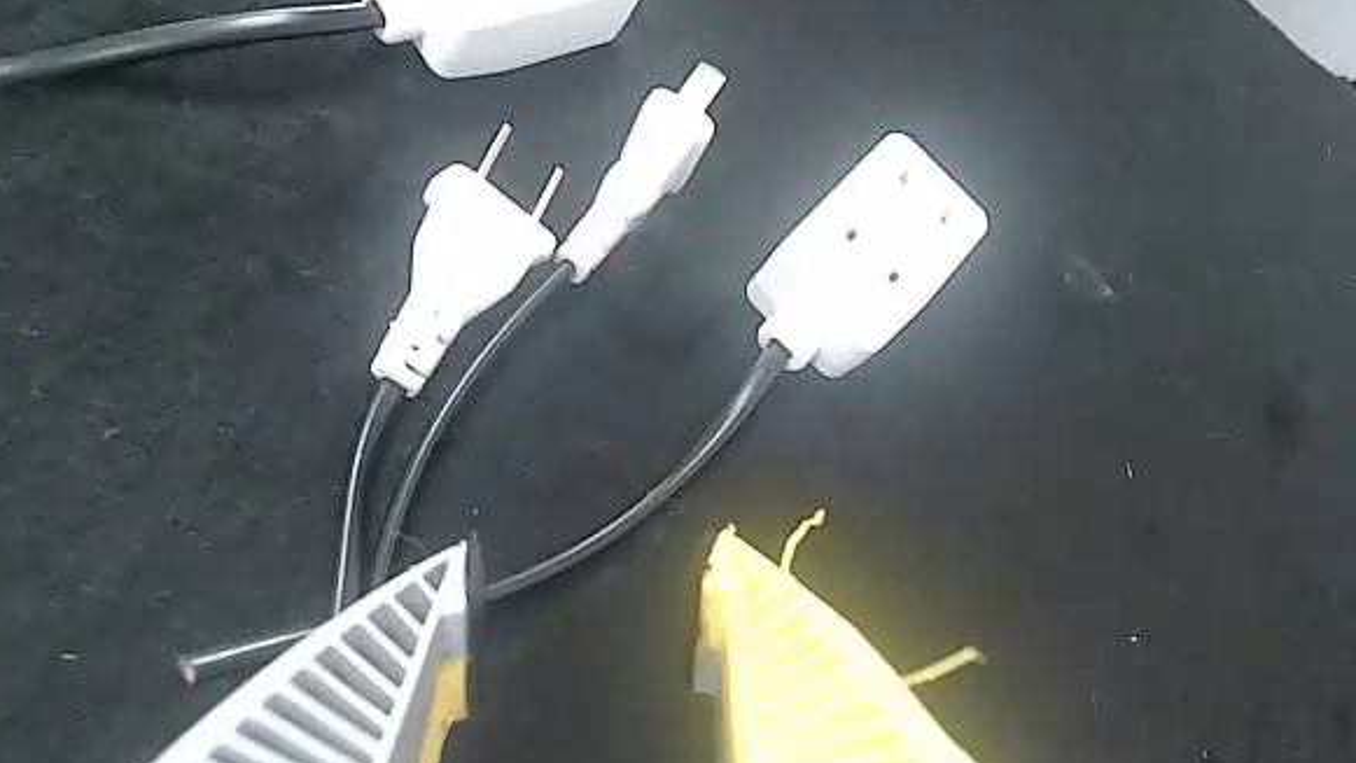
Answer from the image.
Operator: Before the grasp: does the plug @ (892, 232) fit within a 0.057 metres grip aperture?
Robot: Yes
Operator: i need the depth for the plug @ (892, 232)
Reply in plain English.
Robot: In camera coordinates, the plug @ (892, 232) has a depth of 0.216 metres.
